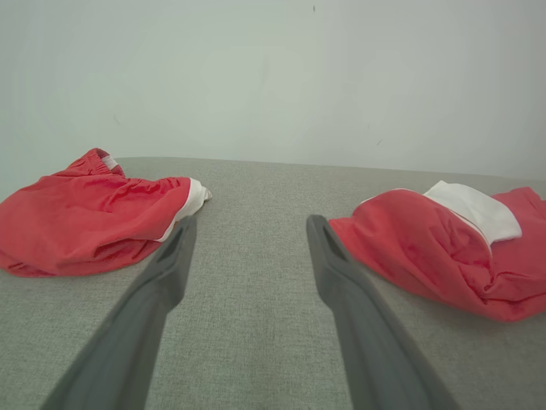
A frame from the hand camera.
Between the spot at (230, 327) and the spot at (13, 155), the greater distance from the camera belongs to the spot at (13, 155).
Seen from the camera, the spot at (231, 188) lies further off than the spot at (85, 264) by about 16.0cm.
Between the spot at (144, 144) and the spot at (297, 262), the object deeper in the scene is the spot at (144, 144).
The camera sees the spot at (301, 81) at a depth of 58.6cm.
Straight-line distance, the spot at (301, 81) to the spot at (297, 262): 45.3cm.
